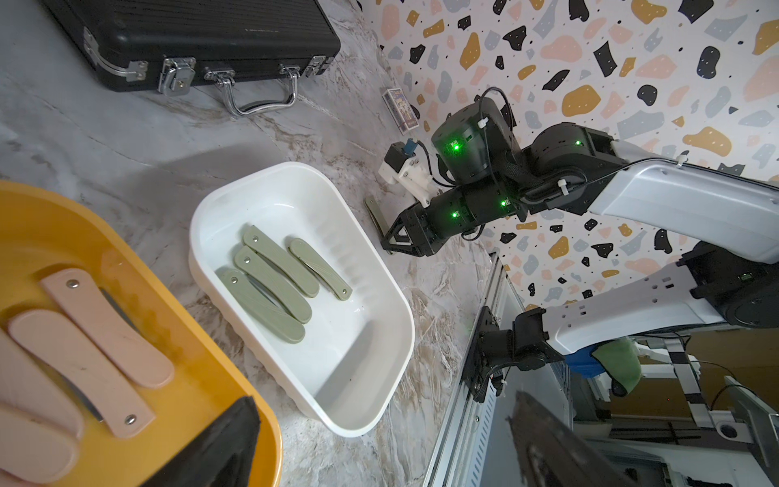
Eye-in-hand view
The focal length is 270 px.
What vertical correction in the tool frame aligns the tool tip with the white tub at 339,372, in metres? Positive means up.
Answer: -0.170
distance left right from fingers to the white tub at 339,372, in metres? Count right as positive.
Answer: -0.053
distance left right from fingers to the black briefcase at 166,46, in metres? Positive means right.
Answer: -0.181
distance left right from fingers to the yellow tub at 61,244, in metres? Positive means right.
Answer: -0.212
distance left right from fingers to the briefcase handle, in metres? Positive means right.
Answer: -0.171
